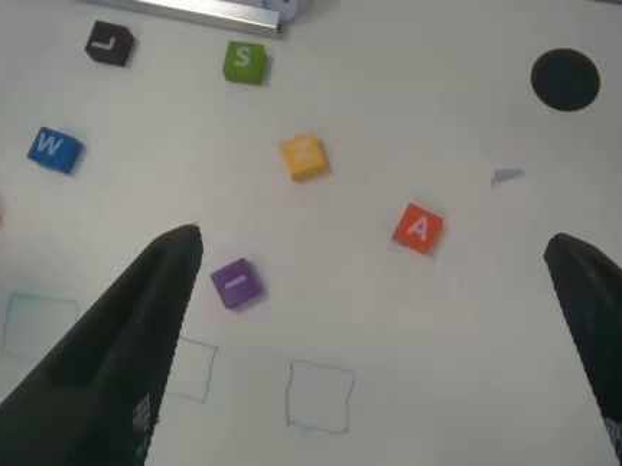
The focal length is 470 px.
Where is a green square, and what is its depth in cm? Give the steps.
Position in the image: (246, 56)
Opposite edges: (225, 59), (265, 66)
Span in pixels = sqrt((265 - 225)^2 + (66 - 59)^2) = 41 px
True span: about 3.4 cm
Depth = focal length * true span / span in pixels = 470 * 3.4 / 41 = 39.0 cm
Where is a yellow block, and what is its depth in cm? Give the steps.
Position in the image: (303, 156)
Opposite edges: (296, 137), (311, 177)
Span in pixels = sqrt((311 - 296)^2 + (177 - 137)^2) = 43 px
True span: about 3.4 cm
Depth = focal length * true span / span in pixels = 470 * 3.4 / 43 = 37.2 cm
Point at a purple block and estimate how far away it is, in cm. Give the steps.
Position in the image: (235, 283)
Opposite edges: (227, 265), (245, 302)
Span in pixels = sqrt((245 - 227)^2 + (302 - 265)^2) = 41 px
True span: about 3.1 cm
Depth = focal length * true span / span in pixels = 470 * 3.1 / 41 = 35.5 cm
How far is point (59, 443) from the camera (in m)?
0.07
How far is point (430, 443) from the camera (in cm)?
35.3
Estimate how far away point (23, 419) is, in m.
0.07
